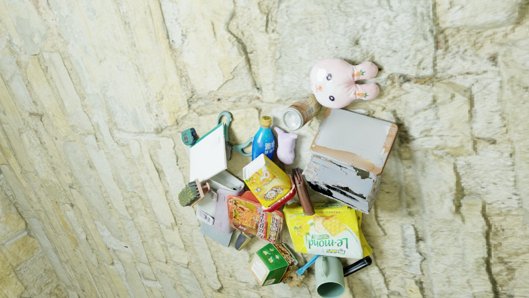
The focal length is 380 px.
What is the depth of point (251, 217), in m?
1.139
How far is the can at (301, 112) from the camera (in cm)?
93.0
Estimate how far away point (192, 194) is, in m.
1.163
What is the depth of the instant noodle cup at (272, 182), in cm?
104.4
